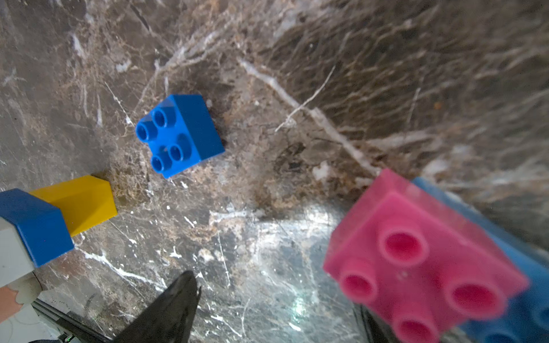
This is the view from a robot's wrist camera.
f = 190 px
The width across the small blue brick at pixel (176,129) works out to 4cm.
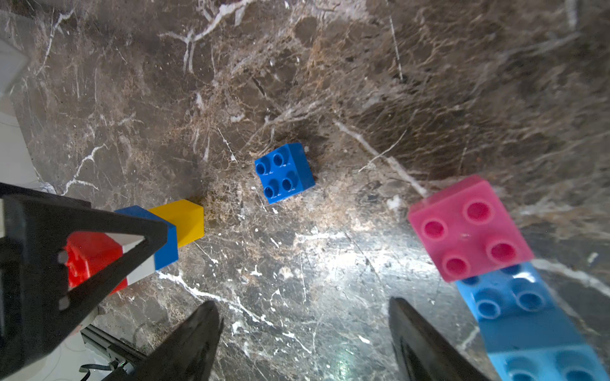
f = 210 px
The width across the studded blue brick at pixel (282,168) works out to 4cm.
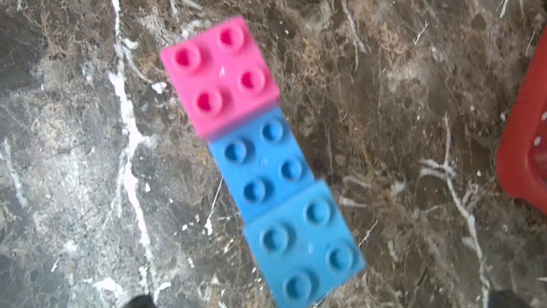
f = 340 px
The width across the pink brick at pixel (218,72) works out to 3cm.
